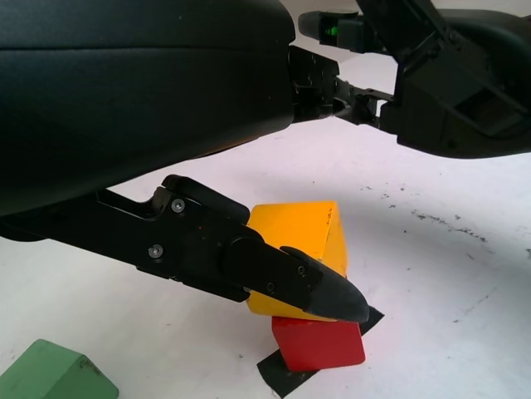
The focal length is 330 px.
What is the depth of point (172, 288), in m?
0.262
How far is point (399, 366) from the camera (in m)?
0.182
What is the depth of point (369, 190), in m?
0.305
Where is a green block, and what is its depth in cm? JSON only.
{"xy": [48, 371], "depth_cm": 17.6}
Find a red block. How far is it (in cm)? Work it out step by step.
Location: (312, 345)
Edge pixels: (278, 344), (362, 344)
Size in the image = 362 - 278 = 84 px
Physical size ≈ 4.6 cm
Depth = focal length · physical size / size in the image = 330 · 4.6 / 84 = 18.1 cm
